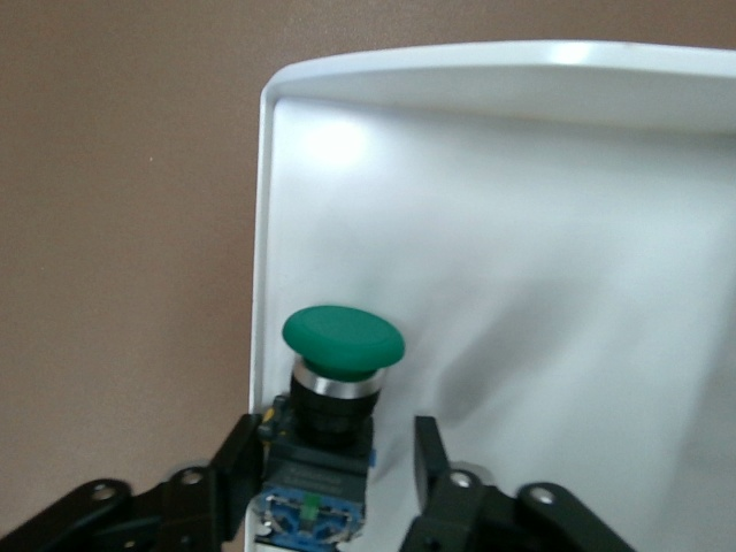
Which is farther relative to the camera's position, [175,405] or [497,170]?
[175,405]

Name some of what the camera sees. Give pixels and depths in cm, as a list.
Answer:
- drawer (553,229): 14.7 cm
- green-capped button (342,344): 13.7 cm

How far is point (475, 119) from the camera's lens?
14.1 cm

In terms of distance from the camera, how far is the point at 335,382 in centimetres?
13.7

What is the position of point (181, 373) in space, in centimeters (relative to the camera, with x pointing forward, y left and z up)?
(25.2, 10.8, -5.4)

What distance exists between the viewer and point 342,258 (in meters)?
0.155

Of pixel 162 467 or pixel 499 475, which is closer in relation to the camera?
pixel 499 475

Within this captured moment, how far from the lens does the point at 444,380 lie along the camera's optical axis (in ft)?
0.536

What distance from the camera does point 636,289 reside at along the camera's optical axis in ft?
0.490

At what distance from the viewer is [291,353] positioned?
0.161 meters

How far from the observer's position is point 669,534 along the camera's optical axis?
16.9 centimetres

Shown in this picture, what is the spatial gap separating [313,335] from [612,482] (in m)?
0.127

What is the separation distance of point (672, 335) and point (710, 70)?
9.7 cm

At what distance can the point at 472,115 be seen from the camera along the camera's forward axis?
5.55 inches

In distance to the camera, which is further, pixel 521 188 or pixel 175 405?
pixel 175 405

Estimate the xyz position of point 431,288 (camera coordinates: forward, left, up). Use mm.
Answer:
(155, -21, -4)

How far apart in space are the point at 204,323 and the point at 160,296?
2.8 centimetres

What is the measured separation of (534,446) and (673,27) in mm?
202
